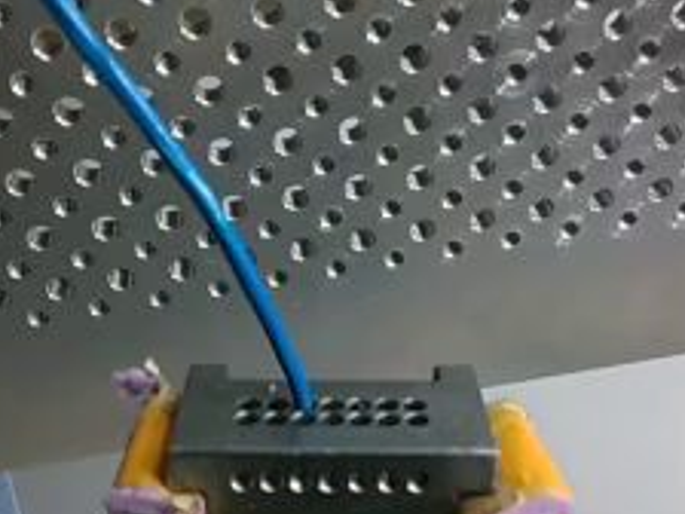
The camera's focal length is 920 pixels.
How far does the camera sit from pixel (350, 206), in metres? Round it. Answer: Approximately 0.30 metres.
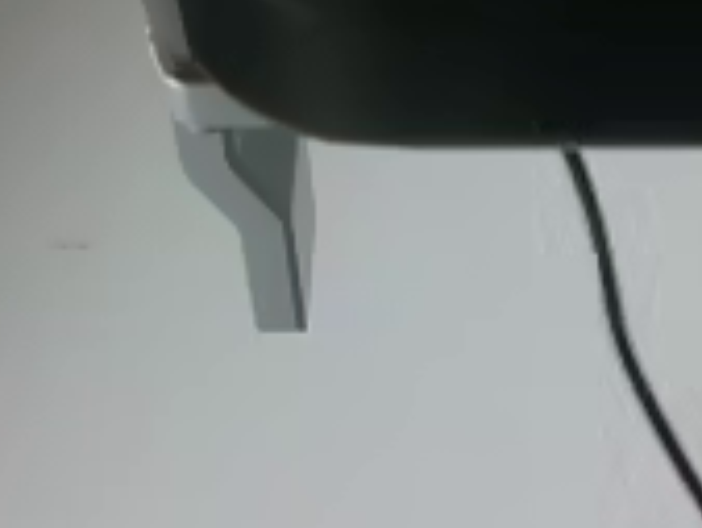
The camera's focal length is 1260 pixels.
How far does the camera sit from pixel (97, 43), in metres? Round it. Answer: Approximately 1.58 metres.
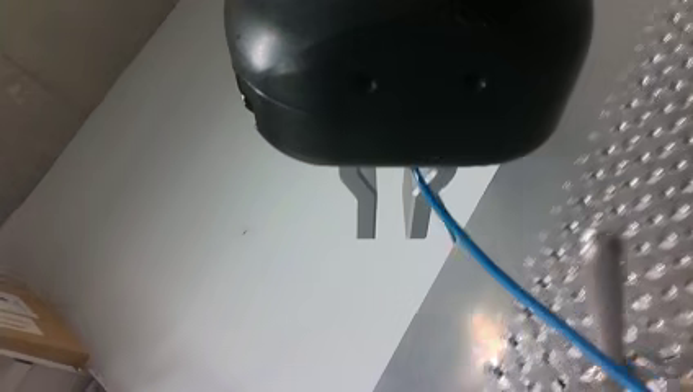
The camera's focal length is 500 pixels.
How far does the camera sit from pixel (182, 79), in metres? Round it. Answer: Approximately 1.97 metres.
